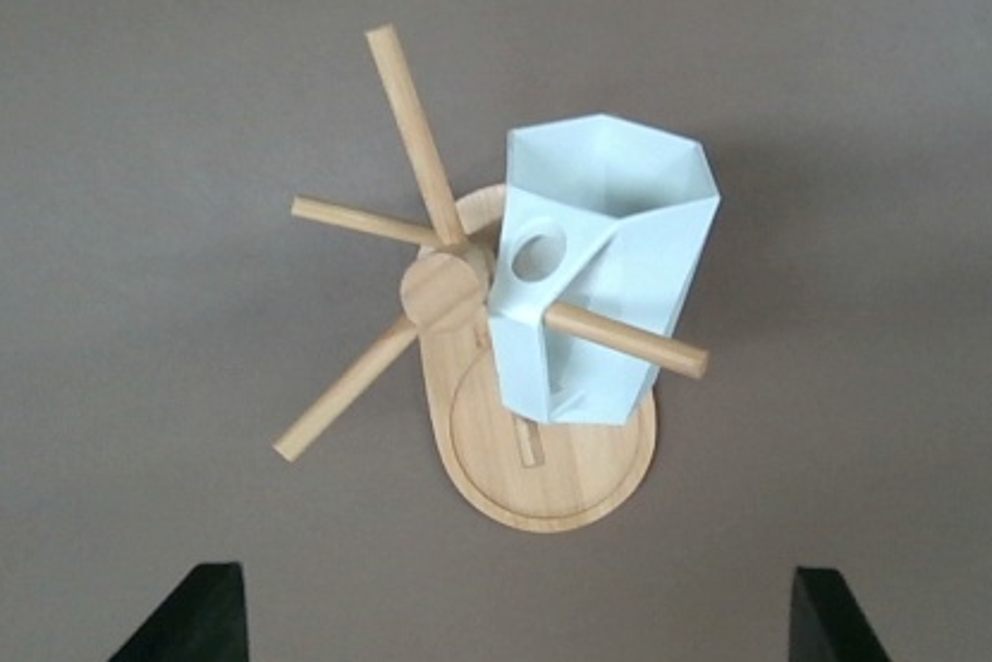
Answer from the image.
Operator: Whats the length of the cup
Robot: ~12.3 centimeters
